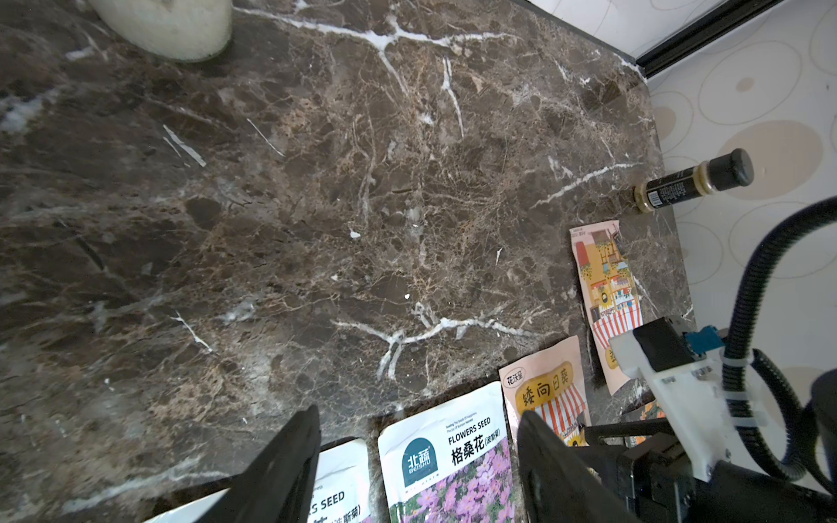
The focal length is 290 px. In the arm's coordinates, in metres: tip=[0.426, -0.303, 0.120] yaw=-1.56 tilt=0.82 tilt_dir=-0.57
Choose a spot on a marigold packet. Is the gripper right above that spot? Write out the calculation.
Marigold packet: at (608, 286)
Where the gripper would land: (330, 377)
Error right in the picture ≈ 0.322 m
Error up in the picture ≈ 0.068 m
Picture right, in the arm's axes = (cos(yaw), sin(yaw)) = (cos(-1.56), sin(-1.56)) = (0.011, -1.000)
Picture up, in the arm's axes = (-sin(yaw), cos(yaw)) = (1.000, 0.011)
Move = error right × picture right + error up × picture up = 0.322 × (0.011, -1.000) + 0.068 × (1.000, 0.011) = (0.072, -0.321) m
New position = tip + move = (0.426, -0.303) + (0.072, -0.321) = (0.498, -0.624) m
Distance to move = √(0.072² + (-0.321)²) = 0.329 m
Lined up (within 0.02 m)? 0.329 ≥ 0.02, so no
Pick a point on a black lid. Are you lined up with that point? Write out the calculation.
Black lid: at (730, 168)
Where the gripper would land: (330, 377)
Error right in the picture ≈ 0.406 m
Error up in the picture ≈ 0.186 m
Picture right, in the arm's axes = (cos(yaw), sin(yaw)) = (cos(-1.56), sin(-1.56)) = (0.011, -1.000)
Picture up, in the arm's axes = (-sin(yaw), cos(yaw)) = (1.000, 0.011)
Move = error right × picture right + error up × picture up = 0.406 × (0.011, -1.000) + 0.186 × (1.000, 0.011) = (0.190, -0.404) m
New position = tip + move = (0.426, -0.303) + (0.190, -0.404) = (0.616, -0.707) m
Distance to move = √(0.190² + (-0.404)²) = 0.446 m
Lined up (within 0.02 m)? 0.446 ≥ 0.02, so no
